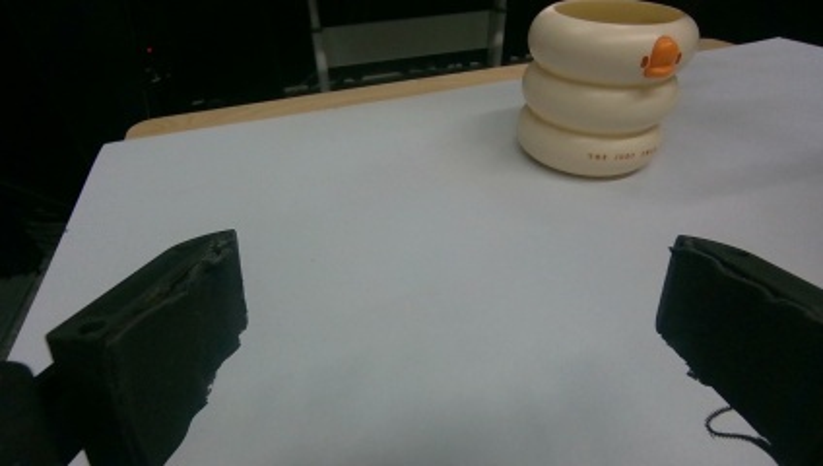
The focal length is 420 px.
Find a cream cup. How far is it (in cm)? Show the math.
Position in the image: (585, 107)
Edges: (525, 94), (672, 108)
Apparent span = √((672 - 525)² + (108 - 94)²) = 148 px
Physical span ≈ 9.2 cm
Distance = focal length × physical span / apparent span = 420 × 9.2 / 148 = 26.1 cm
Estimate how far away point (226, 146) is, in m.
0.34
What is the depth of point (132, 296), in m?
0.06
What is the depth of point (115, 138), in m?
1.25
